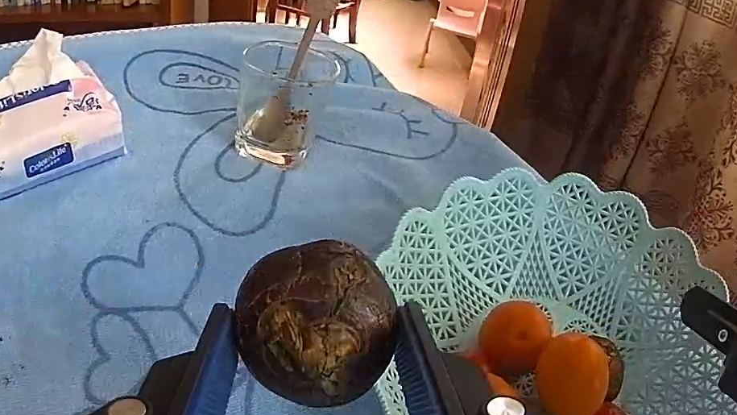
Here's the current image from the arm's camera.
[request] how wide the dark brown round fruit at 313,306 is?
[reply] 3.6 centimetres, roughly.
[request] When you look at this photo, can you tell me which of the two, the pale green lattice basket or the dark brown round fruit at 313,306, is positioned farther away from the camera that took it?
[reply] Looks like the pale green lattice basket.
